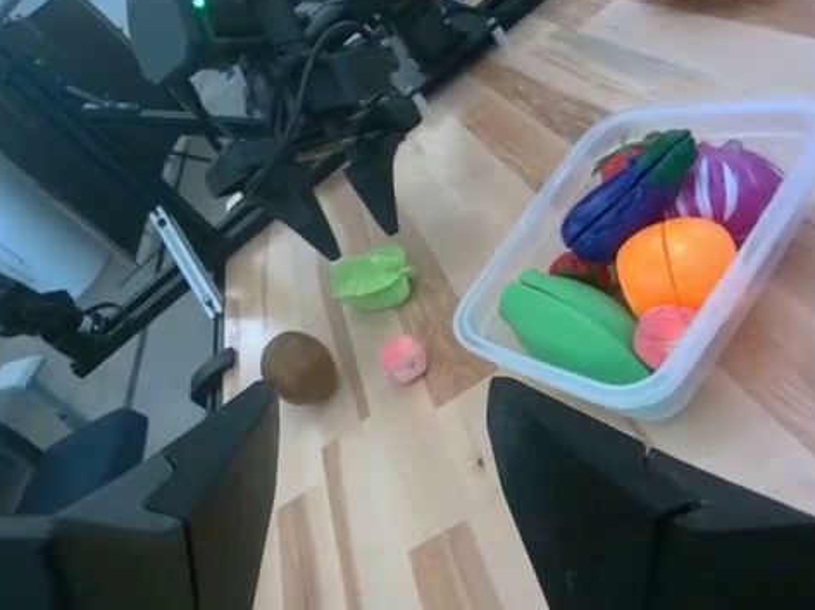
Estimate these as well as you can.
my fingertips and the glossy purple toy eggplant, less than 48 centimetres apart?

yes

